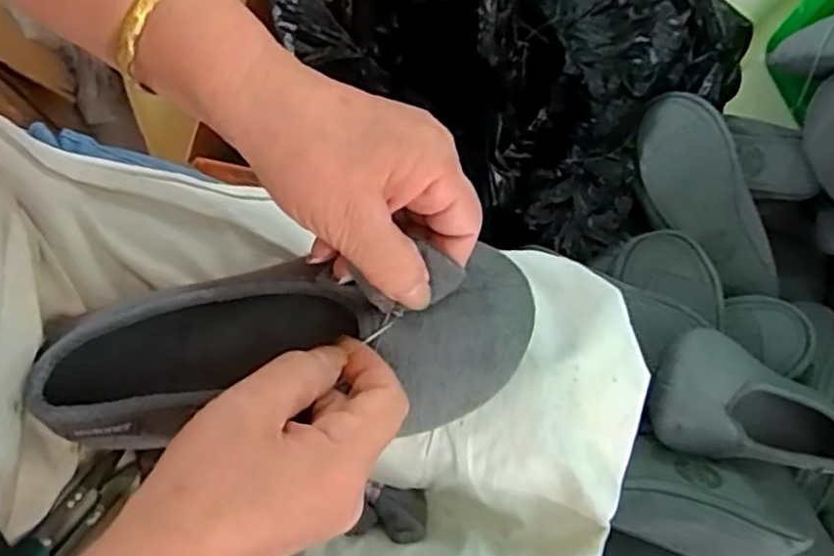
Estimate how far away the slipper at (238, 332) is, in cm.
32.5
